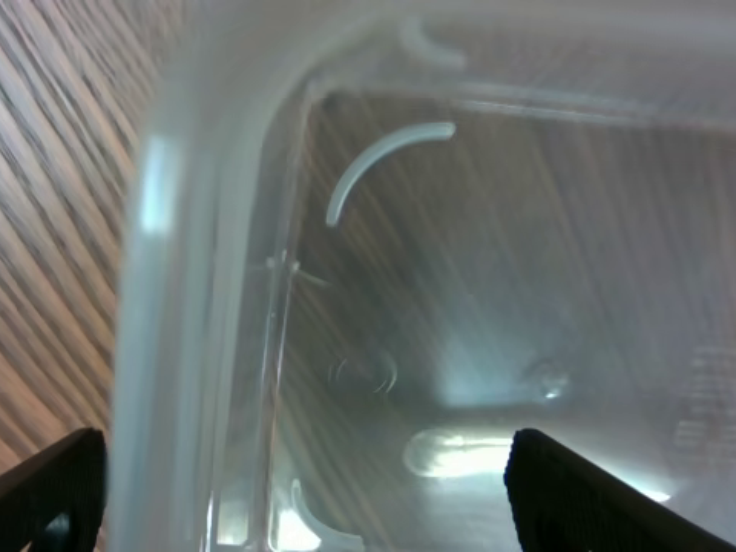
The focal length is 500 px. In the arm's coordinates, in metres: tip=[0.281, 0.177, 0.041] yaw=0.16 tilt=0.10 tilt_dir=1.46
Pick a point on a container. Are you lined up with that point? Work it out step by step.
Container: at (462, 247)
Going straight down, the gripper lands at: (305, 329)
Gap right in the image ~ 0.043 m
Gap up in the image ~ 0.026 m
Image right, in the arm's axes = (cos(yaw), sin(yaw)) = (cos(0.16), sin(0.16)) = (0.987, 0.159)
Image up, in the arm's axes = (-sin(yaw), cos(yaw)) = (-0.159, 0.987)
Move = gap right * image right + gap up * image up = 0.043 * (0.987, 0.159) + 0.026 * (-0.159, 0.987) = (0.038, 0.032) m
Goal = tip + move = (0.281, 0.177) + (0.038, 0.032) = (0.319, 0.209) m
Distance to move = sqrt(0.038**2 + 0.032**2) = 0.050 m
Lined up (within 0.02 m)? 0.050 >= 0.02, so no
